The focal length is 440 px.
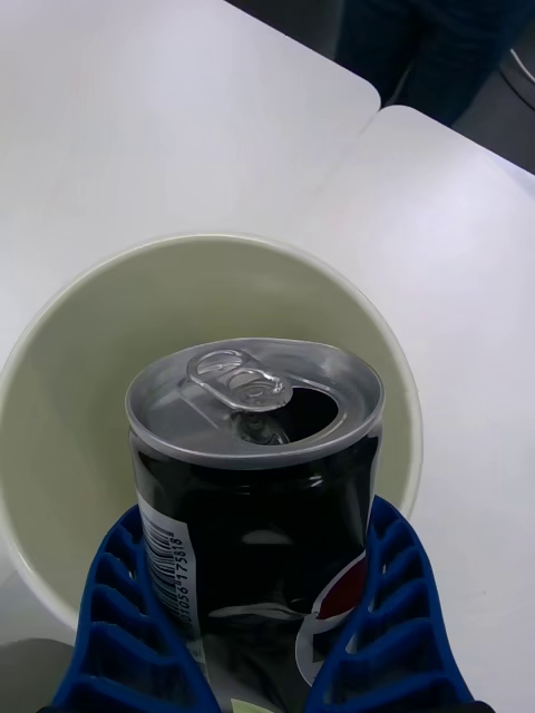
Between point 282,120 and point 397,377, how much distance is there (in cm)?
45.2

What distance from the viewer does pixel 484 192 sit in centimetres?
53.9

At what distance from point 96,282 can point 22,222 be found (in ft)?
1.077

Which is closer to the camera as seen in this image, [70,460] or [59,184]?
[70,460]

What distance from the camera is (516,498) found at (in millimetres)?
427

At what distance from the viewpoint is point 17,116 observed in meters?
0.527

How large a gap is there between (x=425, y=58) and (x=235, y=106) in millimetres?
497

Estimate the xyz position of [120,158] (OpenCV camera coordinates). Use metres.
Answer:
(-0.174, -0.239, 0.520)

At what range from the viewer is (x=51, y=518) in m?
0.223

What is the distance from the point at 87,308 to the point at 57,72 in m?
0.485

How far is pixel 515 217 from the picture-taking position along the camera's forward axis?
531 mm

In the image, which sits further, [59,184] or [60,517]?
[59,184]

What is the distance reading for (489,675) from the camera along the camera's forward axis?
14.98 inches

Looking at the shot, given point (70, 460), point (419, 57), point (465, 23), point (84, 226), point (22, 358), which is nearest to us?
point (22, 358)

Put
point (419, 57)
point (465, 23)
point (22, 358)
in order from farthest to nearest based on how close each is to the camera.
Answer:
1. point (419, 57)
2. point (465, 23)
3. point (22, 358)

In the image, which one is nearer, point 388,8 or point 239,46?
point 239,46

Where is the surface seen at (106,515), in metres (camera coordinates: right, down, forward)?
(-0.104, 0.102, 0.283)

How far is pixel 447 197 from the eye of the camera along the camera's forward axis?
1.750 feet

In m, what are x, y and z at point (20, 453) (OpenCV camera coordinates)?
(-0.122, 0.047, 0.217)

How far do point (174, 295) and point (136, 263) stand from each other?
4.3 centimetres

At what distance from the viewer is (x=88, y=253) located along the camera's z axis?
18.90 inches

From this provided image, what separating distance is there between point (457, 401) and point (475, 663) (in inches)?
9.29

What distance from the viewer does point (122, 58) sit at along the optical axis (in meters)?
0.566
